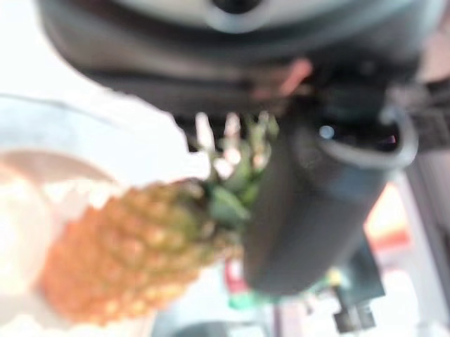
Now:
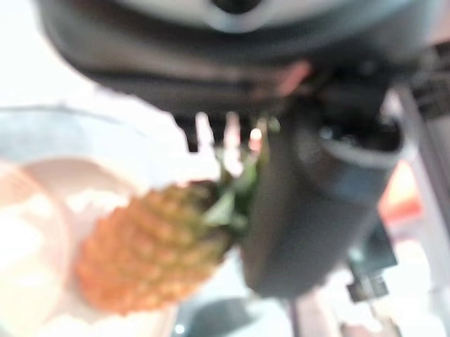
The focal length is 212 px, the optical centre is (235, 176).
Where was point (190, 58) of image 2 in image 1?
on the gripper
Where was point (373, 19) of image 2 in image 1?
on the gripper
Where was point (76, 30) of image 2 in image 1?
on the gripper
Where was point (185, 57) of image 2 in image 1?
on the gripper
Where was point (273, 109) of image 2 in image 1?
on the gripper
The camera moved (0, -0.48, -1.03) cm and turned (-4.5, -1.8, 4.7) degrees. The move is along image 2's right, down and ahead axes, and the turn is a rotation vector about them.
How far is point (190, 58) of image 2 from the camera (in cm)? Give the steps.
In image 1: it moves with the camera, so can't triangulate
Depth ≈ 4.6 cm
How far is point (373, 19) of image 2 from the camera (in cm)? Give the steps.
In image 1: it moves with the camera, so can't triangulate
Depth ≈ 3.9 cm
